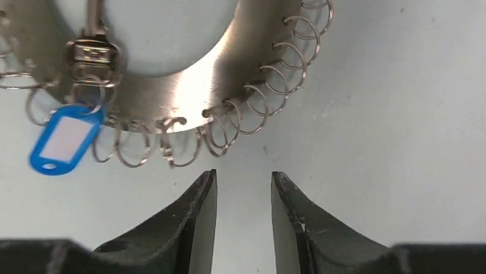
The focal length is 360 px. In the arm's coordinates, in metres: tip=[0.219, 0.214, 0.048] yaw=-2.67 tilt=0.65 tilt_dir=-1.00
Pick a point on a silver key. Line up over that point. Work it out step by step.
Silver key: pixel (92, 57)
Going straight down, the gripper lands at: (250, 155)
Gap right in the picture ≈ -0.073 m
Gap up in the picture ≈ 0.049 m
Picture right, in the arm's axes = (cos(yaw), sin(yaw)) = (cos(-2.67), sin(-2.67)) = (-0.891, -0.454)
Picture up, in the arm's axes = (-sin(yaw), cos(yaw)) = (0.454, -0.891)
Move = gap right × picture right + gap up × picture up = -0.073 × (-0.891, -0.454) + 0.049 × (0.454, -0.891) = (0.087, -0.011) m
Goal = tip + move = (0.219, 0.214) + (0.087, -0.011) = (0.306, 0.203) m
Distance to move = √(0.087² + (-0.011)²) = 0.088 m
Lined up before the move (within 0.02 m)? 0.088 ≥ 0.02, so no
